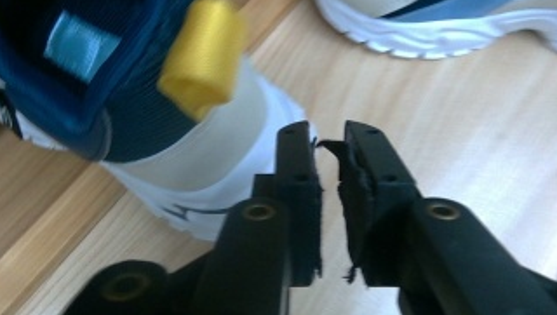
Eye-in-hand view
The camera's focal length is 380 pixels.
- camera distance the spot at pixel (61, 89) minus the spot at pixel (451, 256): 0.047 m
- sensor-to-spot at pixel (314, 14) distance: 0.236 m
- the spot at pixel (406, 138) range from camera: 0.207 m
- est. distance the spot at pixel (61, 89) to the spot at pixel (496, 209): 0.200 m
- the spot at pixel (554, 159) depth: 0.199 m
